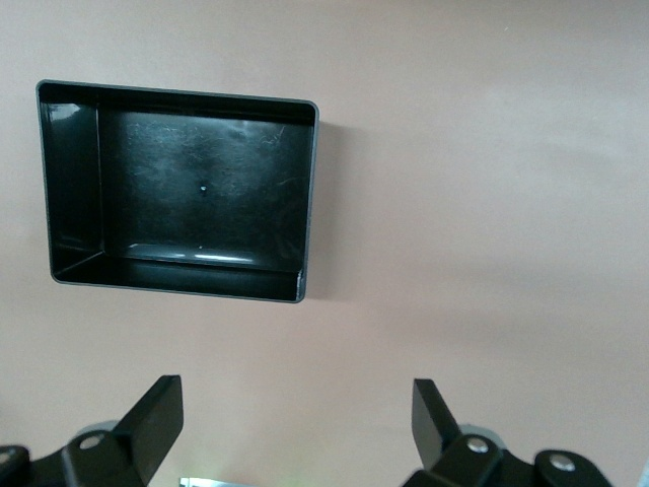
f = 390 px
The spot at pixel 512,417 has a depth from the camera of 62.4cm.
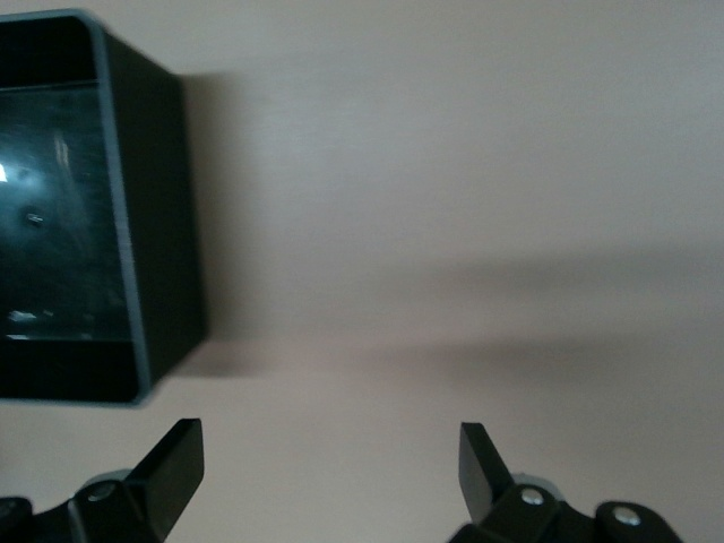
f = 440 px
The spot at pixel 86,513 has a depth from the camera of 9.9cm.
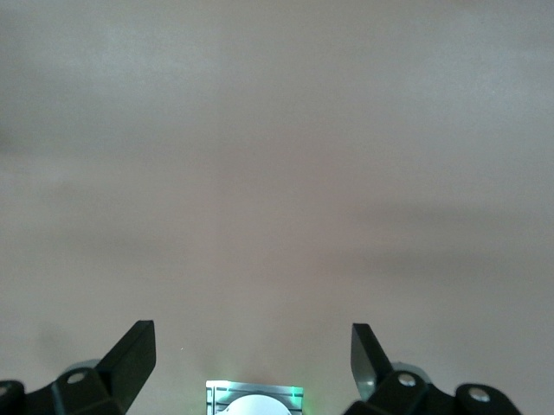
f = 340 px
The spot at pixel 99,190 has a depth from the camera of 56.9cm.
